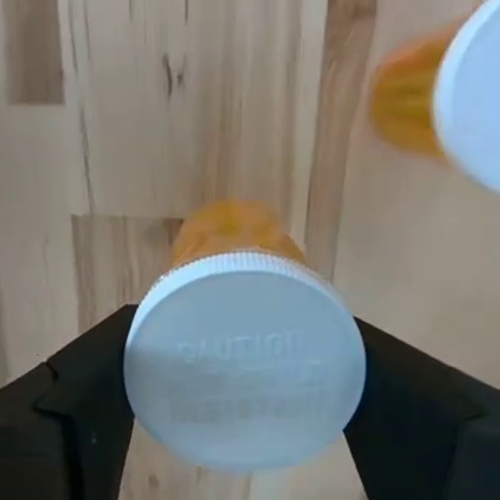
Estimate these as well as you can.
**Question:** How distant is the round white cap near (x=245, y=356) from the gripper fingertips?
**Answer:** ~2.9 centimeters.

